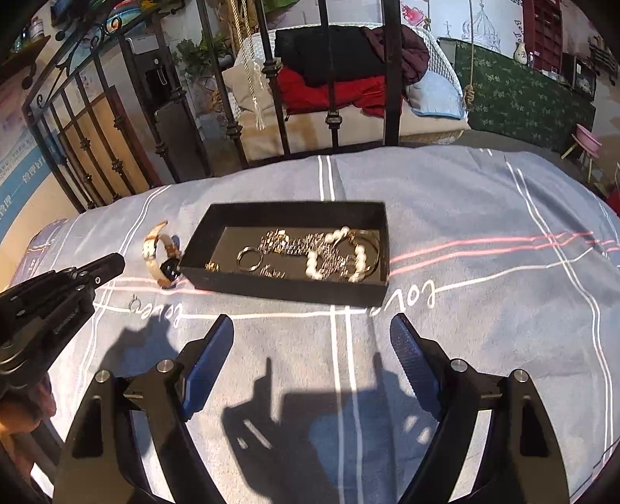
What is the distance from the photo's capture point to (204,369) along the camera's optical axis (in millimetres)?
79

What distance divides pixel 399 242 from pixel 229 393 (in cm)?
21.4

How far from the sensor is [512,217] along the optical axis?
0.23 m

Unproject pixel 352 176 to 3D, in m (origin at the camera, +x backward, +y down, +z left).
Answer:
(-0.309, -0.101, -0.056)

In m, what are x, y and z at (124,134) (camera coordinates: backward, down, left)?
(-0.463, -0.326, 0.514)

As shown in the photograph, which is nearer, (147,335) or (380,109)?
(147,335)

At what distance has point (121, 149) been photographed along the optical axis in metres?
0.51

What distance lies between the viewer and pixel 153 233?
23.3 cm

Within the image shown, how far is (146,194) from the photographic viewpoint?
0.37 metres

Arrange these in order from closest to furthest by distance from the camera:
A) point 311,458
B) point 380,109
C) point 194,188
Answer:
point 311,458 < point 194,188 < point 380,109

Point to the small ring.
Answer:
(135, 302)

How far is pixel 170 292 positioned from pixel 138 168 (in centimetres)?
57.5

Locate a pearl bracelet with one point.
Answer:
(360, 258)

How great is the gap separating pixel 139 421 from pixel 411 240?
1.089 feet

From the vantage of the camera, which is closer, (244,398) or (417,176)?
(244,398)

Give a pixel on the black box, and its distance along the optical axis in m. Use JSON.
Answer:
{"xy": [286, 288], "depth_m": 0.200}

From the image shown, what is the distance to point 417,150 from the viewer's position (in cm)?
32.5

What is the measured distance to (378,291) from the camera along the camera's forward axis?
0.595ft

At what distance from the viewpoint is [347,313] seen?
206 millimetres

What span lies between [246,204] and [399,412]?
246 millimetres
